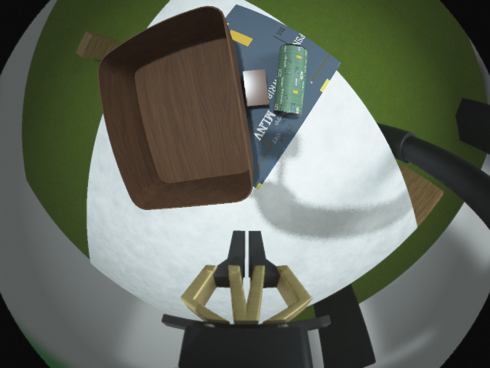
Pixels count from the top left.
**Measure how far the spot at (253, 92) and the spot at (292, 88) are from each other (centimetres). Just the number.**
6.8

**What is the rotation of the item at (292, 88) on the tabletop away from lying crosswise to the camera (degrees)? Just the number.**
85

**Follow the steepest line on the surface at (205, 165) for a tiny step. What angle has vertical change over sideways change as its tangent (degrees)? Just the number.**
0

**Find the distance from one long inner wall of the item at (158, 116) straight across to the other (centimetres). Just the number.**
23.5

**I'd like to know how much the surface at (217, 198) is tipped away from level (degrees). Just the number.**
90

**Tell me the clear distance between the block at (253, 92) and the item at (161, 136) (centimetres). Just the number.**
0.5

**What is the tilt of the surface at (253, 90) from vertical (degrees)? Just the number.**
90

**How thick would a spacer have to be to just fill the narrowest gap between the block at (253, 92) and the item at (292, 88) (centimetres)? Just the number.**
1.1

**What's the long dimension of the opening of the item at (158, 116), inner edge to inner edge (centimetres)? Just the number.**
30.5

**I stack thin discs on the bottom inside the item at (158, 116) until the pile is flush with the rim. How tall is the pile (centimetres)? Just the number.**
11.6

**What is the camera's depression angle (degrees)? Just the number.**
64

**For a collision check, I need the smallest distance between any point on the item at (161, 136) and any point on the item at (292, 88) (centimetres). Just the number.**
5.2

